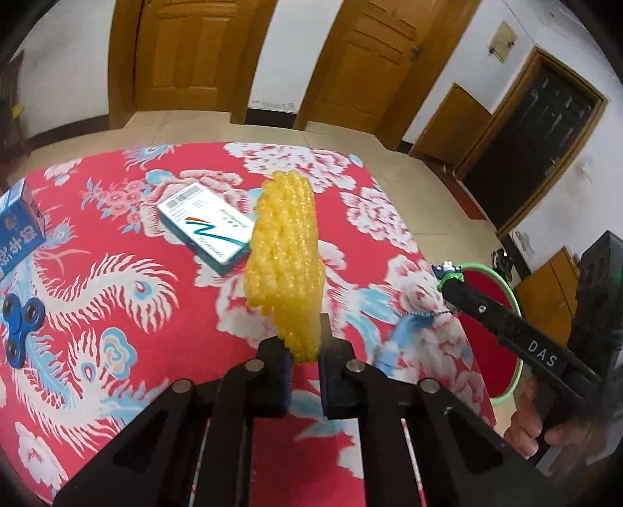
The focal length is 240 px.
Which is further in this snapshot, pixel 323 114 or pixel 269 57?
pixel 323 114

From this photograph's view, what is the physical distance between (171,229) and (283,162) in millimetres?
177

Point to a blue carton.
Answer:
(20, 230)

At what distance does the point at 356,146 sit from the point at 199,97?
4.132 ft

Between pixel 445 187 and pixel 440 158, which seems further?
pixel 440 158

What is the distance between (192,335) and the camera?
14.9cm

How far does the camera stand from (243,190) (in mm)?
247

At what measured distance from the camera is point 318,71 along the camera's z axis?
1.216 meters

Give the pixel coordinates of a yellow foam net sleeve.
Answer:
(286, 257)

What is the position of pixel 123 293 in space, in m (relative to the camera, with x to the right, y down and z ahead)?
(-0.145, 0.027, 0.145)

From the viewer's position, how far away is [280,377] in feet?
0.239

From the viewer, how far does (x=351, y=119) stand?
71.88 inches

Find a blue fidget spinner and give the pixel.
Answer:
(20,324)

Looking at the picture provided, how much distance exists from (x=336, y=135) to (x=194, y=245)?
1857 millimetres

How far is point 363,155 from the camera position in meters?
1.651

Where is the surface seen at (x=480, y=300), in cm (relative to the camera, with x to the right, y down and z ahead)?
(10.8, 2.6, 12.0)

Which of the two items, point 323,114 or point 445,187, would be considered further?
point 445,187

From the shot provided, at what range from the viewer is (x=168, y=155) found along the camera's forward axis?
247 millimetres

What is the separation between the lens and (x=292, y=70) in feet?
3.857

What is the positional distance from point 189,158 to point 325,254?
0.204 metres
